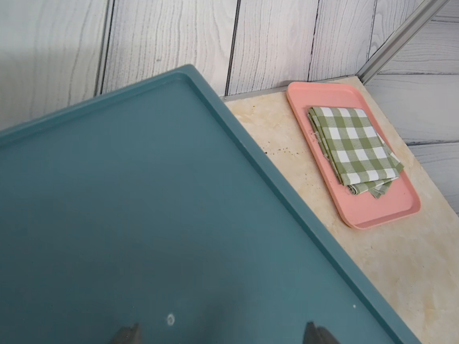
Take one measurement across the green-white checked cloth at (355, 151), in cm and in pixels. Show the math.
True size ≈ 19.7 cm
Opposite edges: (323, 107), (384, 192)
Size in the image = √((384 - 323)² + (192 - 107)²) = 105 px
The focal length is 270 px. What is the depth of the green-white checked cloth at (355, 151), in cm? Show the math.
Depth = focal length · true size / size in the image = 270 · 19.7 / 105 = 50.7 cm
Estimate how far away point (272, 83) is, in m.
0.560
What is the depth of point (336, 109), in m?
0.557
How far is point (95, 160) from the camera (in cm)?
13.9
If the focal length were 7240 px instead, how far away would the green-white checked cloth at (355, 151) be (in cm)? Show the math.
Depth = focal length · true size / size in the image = 7240 · 19.7 / 105 = 1358.4 cm
